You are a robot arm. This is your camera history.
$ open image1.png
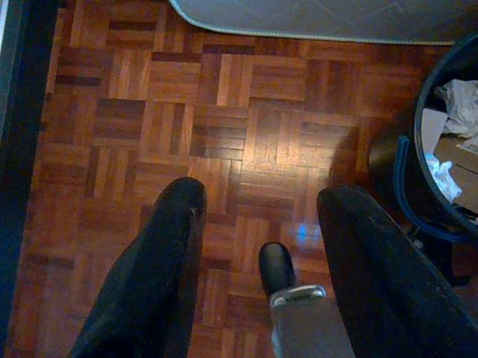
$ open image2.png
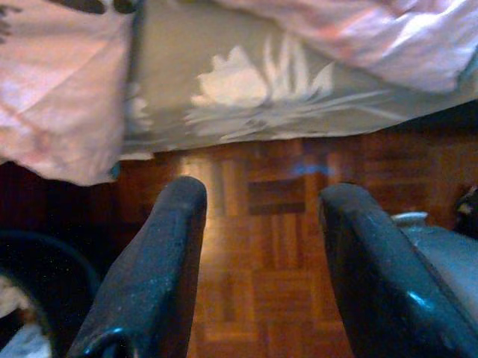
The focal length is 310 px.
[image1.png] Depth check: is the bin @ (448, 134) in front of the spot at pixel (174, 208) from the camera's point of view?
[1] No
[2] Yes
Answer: 1
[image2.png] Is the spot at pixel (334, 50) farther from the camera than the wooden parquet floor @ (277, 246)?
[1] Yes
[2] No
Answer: 2
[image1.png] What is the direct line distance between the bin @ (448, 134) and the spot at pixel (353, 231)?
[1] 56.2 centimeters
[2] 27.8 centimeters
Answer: 1
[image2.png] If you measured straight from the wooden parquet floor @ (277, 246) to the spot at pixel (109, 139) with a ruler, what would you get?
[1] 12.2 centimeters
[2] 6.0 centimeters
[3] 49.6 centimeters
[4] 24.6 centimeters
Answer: 3
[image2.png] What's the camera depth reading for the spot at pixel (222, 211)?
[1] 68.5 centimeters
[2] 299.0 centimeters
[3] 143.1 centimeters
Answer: 1
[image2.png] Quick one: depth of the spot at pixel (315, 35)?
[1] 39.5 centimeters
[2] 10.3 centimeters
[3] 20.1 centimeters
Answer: 3
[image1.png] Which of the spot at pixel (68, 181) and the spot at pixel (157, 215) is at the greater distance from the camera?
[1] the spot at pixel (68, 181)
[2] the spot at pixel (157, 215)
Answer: 1
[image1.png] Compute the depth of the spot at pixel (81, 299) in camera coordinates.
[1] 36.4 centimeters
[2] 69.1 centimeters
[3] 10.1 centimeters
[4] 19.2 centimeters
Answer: 2
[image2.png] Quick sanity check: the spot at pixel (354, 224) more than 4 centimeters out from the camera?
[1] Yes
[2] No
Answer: 1
